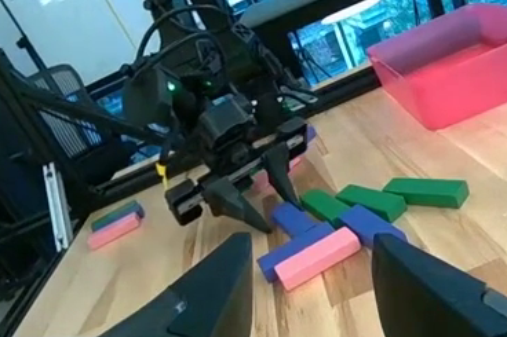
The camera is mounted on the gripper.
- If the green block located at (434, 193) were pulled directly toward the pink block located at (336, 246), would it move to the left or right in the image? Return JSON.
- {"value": "left"}
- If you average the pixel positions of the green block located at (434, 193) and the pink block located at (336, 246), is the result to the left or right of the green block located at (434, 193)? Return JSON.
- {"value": "left"}
